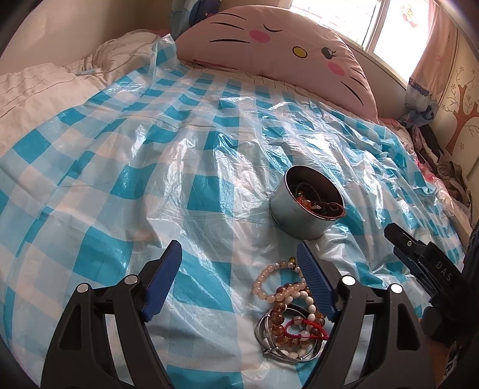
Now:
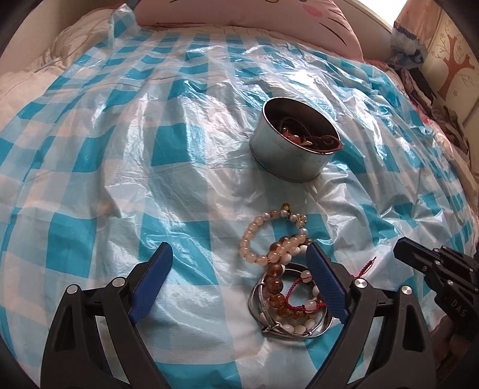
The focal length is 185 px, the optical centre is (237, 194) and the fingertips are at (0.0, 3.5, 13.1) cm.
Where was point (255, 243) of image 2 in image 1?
[265, 285]
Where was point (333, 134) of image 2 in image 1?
[338, 202]
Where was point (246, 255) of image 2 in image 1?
[258, 293]
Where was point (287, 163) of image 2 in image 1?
[297, 224]
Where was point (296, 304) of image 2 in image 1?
[293, 333]
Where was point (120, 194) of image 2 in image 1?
[160, 228]
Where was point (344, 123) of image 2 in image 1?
[350, 189]
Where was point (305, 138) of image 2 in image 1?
[316, 203]
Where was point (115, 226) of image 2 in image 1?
[155, 253]
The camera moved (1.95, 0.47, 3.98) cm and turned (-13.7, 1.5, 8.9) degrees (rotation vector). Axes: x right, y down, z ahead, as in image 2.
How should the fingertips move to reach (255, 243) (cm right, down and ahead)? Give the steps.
In image 1: (265, 285)
Lens distortion: too large to triangulate
Depth ≈ 14.7 cm
Right of the camera = (x − centre x) × depth ÷ focal length = (255 − 237) × 14.7 ÷ 185 = 1.4 cm
Down from the camera = (y − centre y) × depth ÷ focal length = (243 − 194) × 14.7 ÷ 185 = 3.9 cm
From the fingertips = (right, down, depth) − fingertips = (1.4, 3.9, 14.7) − (0.0, 3.5, 13.1) = (1.4, 0.4, 1.6) cm
Between the fingers? maybe
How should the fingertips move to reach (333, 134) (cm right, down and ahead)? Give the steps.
In image 1: (338, 202)
Lens distortion: too large to triangulate
Depth ≈ 19.5 cm
Right of the camera ≈ 11.6 cm
Down from the camera ≈ -7.3 cm
From the fingertips = (right, down, depth) − fingertips = (11.6, -7.3, 19.5) − (0.0, 3.5, 13.1) = (11.6, -10.8, 6.4) cm
Between the fingers? no
